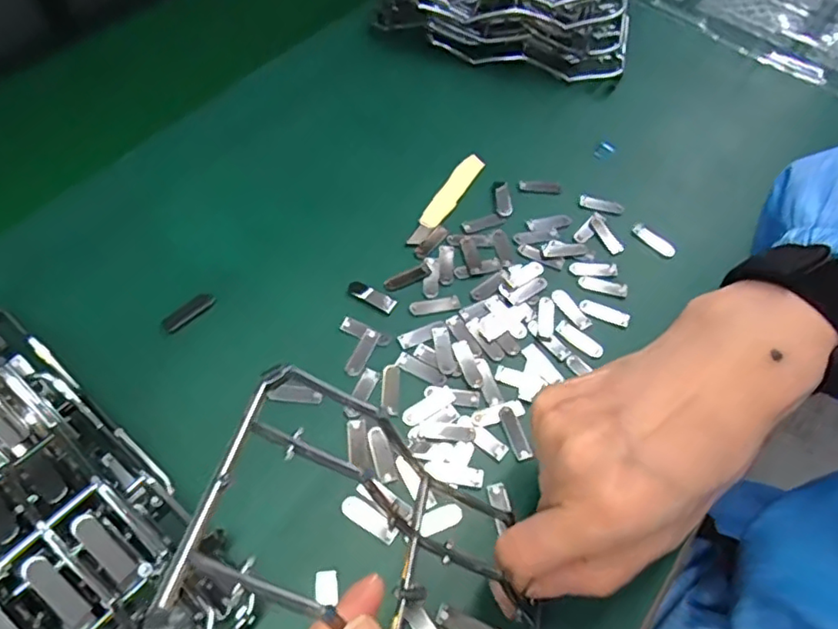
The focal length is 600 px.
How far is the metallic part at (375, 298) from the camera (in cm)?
33.3
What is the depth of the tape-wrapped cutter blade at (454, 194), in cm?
37.7
